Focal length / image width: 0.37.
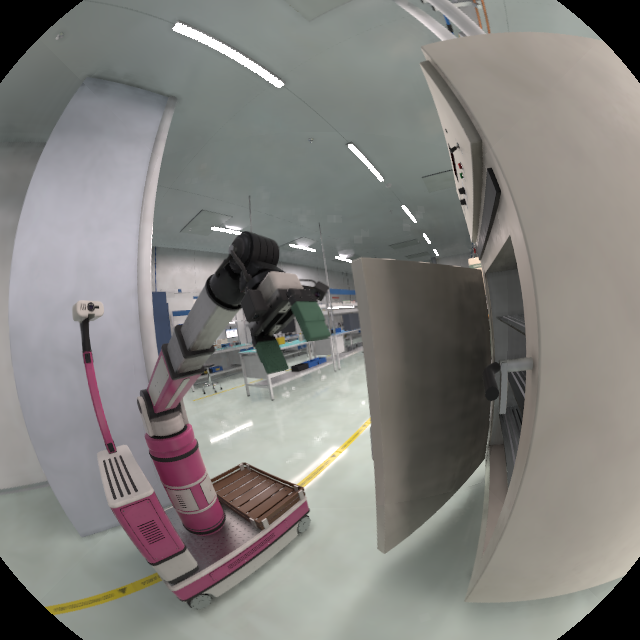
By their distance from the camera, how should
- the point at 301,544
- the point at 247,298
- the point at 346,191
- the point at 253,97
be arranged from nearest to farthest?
the point at 247,298, the point at 301,544, the point at 253,97, the point at 346,191

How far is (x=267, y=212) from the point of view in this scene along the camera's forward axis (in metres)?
4.411

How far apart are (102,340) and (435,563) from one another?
209.5 centimetres

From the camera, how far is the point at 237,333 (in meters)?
6.456

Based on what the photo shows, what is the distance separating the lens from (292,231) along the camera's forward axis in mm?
5674

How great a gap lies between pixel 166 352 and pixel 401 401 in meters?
0.691

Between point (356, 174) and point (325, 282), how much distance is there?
7193mm

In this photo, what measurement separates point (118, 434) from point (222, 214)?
4179mm

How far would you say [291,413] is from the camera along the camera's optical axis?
2970 mm

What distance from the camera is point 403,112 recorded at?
195.6 cm

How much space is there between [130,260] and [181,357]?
1.223 meters

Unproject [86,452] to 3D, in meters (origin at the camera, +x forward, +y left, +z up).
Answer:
(0.762, 1.366, -0.775)

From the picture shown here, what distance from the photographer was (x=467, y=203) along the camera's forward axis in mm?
776

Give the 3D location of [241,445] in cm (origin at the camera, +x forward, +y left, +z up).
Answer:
(213.0, 80.1, -128.1)

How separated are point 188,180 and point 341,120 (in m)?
2.283

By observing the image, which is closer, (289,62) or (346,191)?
(289,62)

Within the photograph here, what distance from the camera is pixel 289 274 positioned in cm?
34.3

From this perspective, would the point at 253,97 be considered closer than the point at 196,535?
No

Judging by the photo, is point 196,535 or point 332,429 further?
point 332,429

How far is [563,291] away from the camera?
25.0 cm

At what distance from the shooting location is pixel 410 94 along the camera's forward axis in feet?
5.397

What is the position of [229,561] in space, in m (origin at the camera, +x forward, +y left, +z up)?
(0.572, 0.371, -0.990)

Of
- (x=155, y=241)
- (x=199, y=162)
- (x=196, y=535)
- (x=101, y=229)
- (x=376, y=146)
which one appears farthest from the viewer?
(x=155, y=241)
